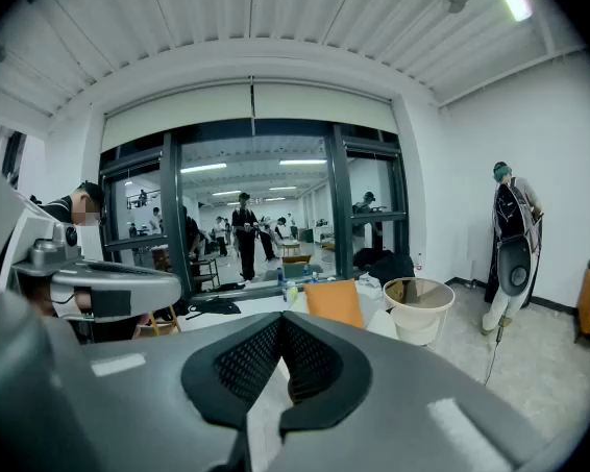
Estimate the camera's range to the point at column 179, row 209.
128.1 cm
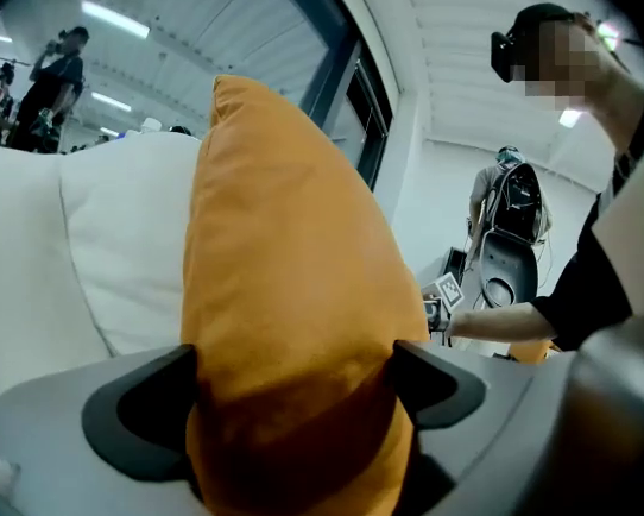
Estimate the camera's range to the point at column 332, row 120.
85.0 cm
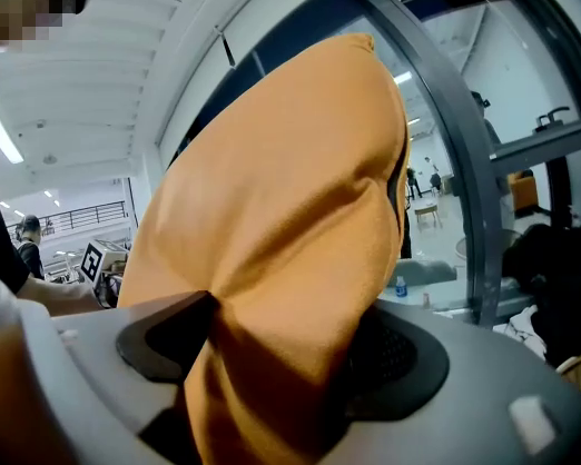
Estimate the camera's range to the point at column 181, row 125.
120.2 cm
